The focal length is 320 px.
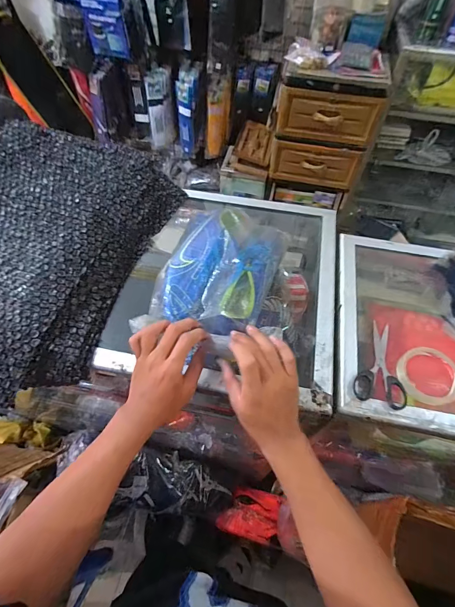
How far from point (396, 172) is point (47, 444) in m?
1.954

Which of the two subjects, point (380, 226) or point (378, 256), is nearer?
point (380, 226)

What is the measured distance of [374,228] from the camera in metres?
1.647

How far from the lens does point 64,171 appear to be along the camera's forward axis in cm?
62.2

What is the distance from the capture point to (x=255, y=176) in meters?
1.698

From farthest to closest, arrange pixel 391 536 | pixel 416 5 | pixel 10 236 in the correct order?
pixel 416 5 > pixel 391 536 > pixel 10 236

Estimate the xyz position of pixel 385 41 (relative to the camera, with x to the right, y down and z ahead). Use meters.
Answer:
(0.700, -1.156, 1.487)

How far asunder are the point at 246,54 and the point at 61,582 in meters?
2.022

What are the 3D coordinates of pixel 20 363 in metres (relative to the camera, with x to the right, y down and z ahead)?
(-0.295, 0.086, 0.450)

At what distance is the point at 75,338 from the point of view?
487 mm

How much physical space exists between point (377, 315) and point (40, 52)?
2.011 metres

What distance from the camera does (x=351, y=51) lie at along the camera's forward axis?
1.368 metres

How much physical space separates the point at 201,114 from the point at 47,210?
1542 millimetres

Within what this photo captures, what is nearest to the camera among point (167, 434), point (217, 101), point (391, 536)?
point (391, 536)

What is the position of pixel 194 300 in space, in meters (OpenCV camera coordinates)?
(-0.050, -0.003, 0.479)

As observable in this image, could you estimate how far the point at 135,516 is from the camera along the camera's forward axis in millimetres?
1061

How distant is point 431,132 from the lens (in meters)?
1.528

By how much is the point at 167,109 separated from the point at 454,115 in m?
1.385

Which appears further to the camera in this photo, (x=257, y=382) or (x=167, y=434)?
(x=167, y=434)

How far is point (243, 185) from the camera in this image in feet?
5.765

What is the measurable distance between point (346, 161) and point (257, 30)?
0.723 m

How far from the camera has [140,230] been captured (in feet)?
2.076

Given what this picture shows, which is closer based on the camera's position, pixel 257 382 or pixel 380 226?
pixel 257 382
